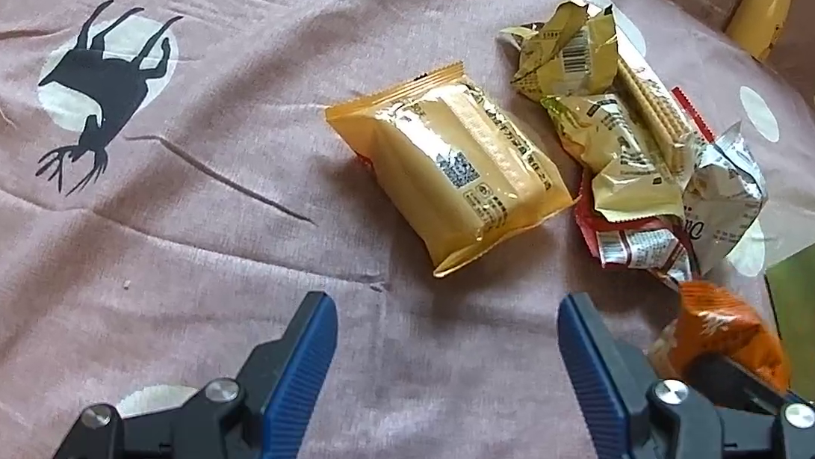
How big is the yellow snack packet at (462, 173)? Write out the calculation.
Physical size ≈ 7.9 cm
Edges: (399, 83), (507, 238)
Apparent size = √((507 - 399)² + (238 - 83)²) = 189 px
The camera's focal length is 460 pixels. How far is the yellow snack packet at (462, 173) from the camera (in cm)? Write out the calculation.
Depth = focal length · physical size / apparent size = 460 · 7.9 / 189 = 19.2 cm
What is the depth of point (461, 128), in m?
0.190
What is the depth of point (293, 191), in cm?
17.5
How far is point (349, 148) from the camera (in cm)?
19.5
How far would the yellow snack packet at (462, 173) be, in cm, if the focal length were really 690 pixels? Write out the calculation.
Depth = focal length · physical size / apparent size = 690 · 7.9 / 189 = 28.8 cm
